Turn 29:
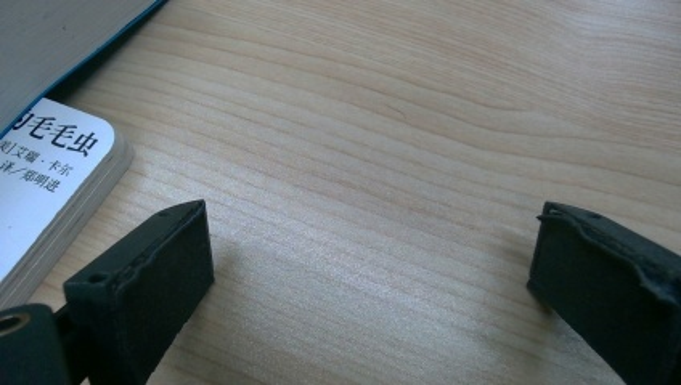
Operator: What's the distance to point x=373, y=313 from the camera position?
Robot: 9.3 cm
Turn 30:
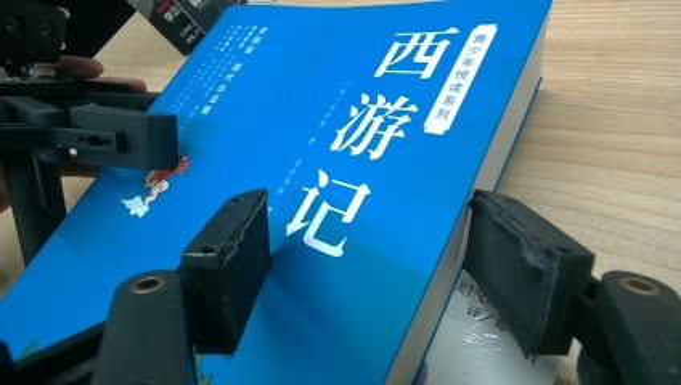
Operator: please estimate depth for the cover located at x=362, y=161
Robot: 9.6 cm
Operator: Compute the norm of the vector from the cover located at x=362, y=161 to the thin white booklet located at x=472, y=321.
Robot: 5.5 cm
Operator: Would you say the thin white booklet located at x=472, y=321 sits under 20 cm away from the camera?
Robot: yes
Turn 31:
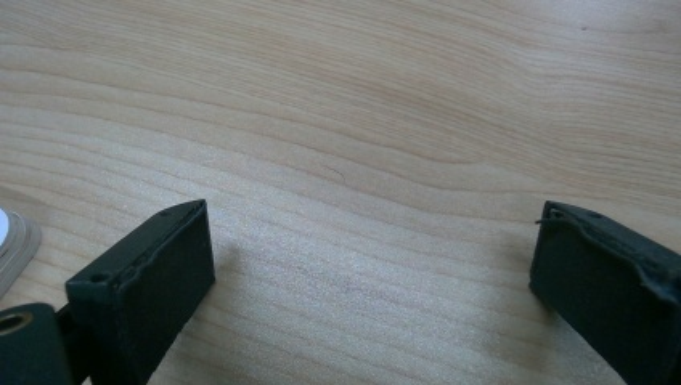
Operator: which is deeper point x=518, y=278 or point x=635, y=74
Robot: point x=635, y=74
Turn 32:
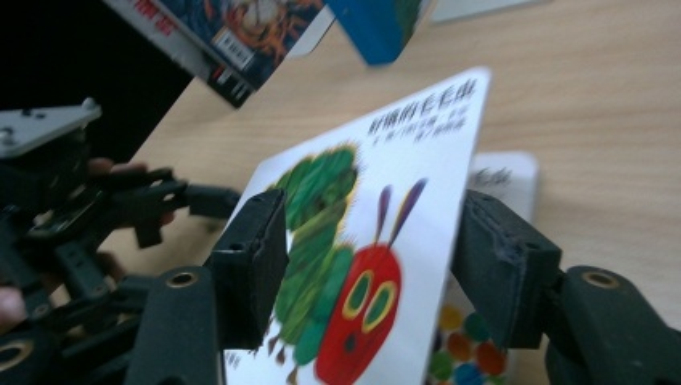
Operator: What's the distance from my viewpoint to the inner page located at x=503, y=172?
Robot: 15.7 cm
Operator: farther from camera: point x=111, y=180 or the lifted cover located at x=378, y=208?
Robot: point x=111, y=180
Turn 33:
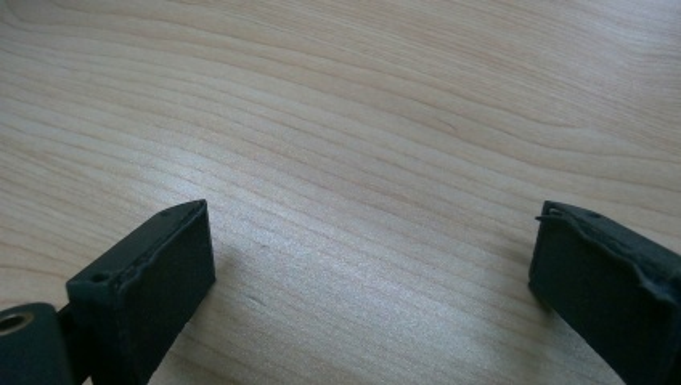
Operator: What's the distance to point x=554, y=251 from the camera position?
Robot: 7.2 cm
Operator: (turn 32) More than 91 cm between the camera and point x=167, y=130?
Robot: no
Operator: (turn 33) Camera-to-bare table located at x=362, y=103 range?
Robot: 12.6 cm
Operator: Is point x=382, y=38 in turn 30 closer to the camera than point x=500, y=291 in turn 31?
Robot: no
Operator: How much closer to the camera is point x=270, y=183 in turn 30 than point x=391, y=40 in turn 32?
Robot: 13.8 cm
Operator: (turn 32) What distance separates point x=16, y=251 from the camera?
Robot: 17.6 cm
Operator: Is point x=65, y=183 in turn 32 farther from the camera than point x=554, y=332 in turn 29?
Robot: yes
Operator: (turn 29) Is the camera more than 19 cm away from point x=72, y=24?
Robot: no
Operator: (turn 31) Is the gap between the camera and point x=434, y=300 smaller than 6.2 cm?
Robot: no
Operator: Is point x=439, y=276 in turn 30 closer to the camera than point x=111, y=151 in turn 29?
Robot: yes
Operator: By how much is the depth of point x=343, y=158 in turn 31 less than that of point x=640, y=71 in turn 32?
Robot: 3.1 cm
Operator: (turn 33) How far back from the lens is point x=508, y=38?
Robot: 14.0 cm
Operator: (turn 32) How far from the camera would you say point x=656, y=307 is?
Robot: 10.5 cm
